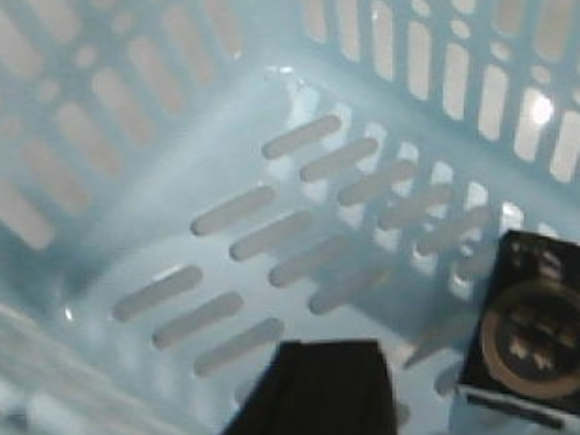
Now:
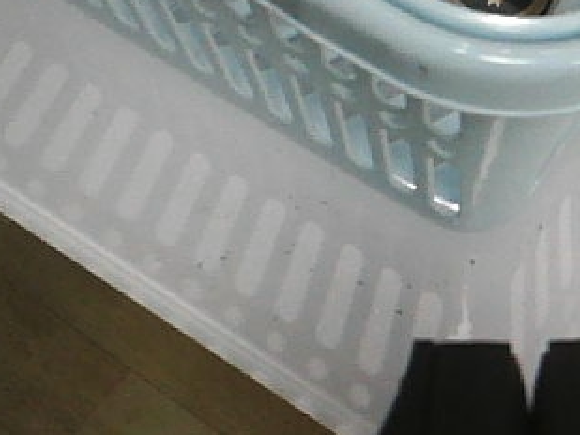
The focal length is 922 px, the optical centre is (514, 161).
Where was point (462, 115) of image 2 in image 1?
out of view
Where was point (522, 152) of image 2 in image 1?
out of view
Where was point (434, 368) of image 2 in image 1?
on the gripper
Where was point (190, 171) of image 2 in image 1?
out of view
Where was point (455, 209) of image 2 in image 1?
out of view
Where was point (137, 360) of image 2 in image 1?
out of view
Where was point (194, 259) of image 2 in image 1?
out of view
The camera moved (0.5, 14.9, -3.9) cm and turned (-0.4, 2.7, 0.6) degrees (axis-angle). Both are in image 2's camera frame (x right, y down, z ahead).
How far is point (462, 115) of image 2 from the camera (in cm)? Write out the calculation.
Match in image 1: out of view, so can't triangulate
Depth by eye ~ 27.5 cm
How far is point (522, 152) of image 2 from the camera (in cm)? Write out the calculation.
Match in image 1: out of view, so can't triangulate
Depth by eye ~ 30.1 cm
